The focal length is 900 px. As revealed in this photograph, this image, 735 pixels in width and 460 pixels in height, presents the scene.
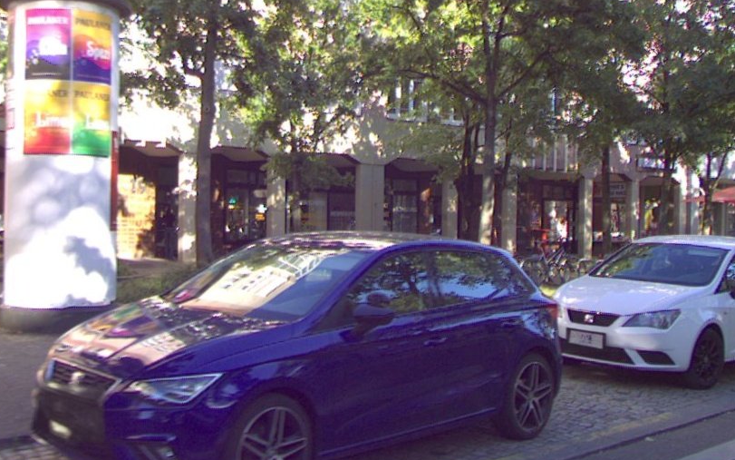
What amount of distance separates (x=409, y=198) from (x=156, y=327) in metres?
30.5

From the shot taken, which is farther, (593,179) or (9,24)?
(593,179)

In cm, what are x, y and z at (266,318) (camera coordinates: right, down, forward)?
(-58, 48, 508)

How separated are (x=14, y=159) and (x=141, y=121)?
14753mm

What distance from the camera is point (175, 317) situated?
5.15 meters

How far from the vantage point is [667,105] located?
73.9 feet

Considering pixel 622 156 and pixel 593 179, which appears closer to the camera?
pixel 622 156

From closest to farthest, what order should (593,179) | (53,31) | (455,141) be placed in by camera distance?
(53,31), (455,141), (593,179)

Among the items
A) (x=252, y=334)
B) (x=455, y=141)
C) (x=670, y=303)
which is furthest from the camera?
(x=455, y=141)

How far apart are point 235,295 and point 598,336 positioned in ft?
15.0

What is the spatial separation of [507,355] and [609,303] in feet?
9.99

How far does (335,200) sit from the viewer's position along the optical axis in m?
39.3

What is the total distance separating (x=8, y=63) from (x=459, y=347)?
7.31 meters

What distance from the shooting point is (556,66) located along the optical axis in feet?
63.2

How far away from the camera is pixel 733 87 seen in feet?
70.0

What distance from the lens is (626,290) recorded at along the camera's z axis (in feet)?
30.5

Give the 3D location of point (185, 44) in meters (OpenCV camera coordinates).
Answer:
(-2.94, -2.88, 14.21)

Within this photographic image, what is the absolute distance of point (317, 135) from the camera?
77.2 feet

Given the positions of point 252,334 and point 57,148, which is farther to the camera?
point 57,148

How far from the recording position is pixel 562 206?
133 feet

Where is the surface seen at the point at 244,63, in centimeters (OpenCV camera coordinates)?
(-220, -283, 1574)

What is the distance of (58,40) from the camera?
10.4 meters

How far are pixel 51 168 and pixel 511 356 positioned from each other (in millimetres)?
6361
